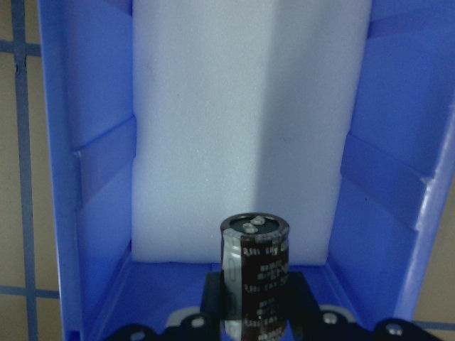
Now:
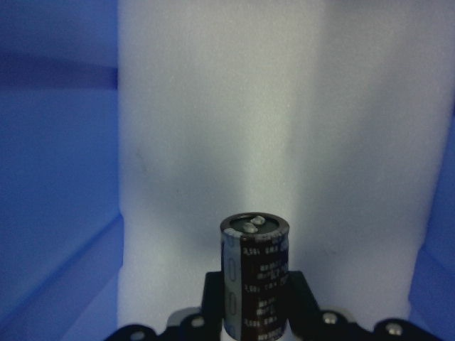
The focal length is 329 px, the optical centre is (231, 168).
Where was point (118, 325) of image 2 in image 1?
[132, 205]
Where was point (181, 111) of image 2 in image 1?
[181, 33]
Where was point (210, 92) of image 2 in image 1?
[202, 18]
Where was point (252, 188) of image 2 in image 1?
[234, 92]
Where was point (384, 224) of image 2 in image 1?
[325, 117]
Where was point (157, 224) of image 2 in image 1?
[163, 122]
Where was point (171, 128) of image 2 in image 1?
[174, 46]
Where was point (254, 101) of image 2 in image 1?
[235, 26]
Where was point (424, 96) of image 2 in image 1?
[351, 24]
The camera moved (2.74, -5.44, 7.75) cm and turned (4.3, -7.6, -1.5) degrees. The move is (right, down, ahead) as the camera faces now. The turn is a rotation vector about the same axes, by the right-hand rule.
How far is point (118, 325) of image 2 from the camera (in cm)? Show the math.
Same point in image 1: (132, 205)
Lens distortion: small
With the camera's turn undone = (132, 205) rotated by (-4.3, 7.6, 1.5) degrees = (176, 227)
Parallax in y = 227 - 325 = -98 px
Pixels from centre = 227 - 168 = 59 px
Depth = (focal length * move down - pixels from centre * move ahead) / parallax = (329 * (-5.44) - 59 * 7.75) / (-98) = (-1789.76 - 457.25) / (-98) = -2247.01 / (-98) = 22.9 cm
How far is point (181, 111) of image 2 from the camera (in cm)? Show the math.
Same point in image 1: (181, 33)
Lens distortion: small
With the camera's turn undone = (181, 33) rotated by (-4.3, 7.6, 1.5) degrees = (229, 62)
Parallax in y = 62 - 111 = -49 px
Pixels from centre = 62 - 168 = -106 px
Depth = (focal length * move down - pixels from centre * move ahead) / parallax = (329 * (-5.44) - (-106) * 7.75) / (-49) = (-1789.76 - (-821.5)) / (-49) = -968.26 / (-49) = 19.8 cm
